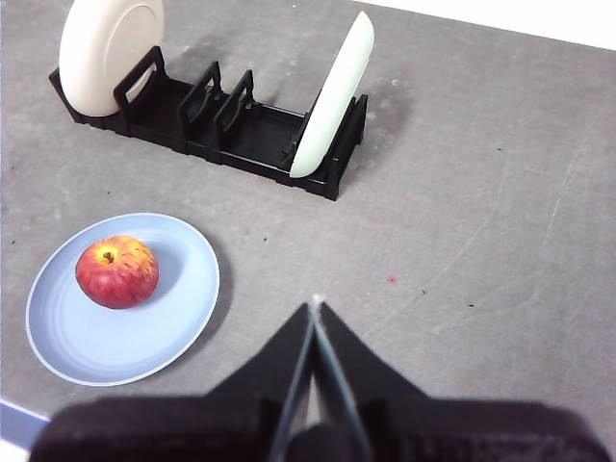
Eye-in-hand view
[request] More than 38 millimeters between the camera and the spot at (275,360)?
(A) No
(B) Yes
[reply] B
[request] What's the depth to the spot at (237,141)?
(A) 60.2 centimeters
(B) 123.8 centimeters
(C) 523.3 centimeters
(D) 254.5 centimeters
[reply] A
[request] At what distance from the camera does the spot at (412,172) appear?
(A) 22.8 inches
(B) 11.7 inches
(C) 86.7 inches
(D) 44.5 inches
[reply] A
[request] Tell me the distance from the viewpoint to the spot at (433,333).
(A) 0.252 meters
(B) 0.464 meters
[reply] B
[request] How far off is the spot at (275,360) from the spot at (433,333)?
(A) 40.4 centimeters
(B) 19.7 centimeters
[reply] A
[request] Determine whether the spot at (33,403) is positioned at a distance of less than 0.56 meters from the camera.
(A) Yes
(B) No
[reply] A
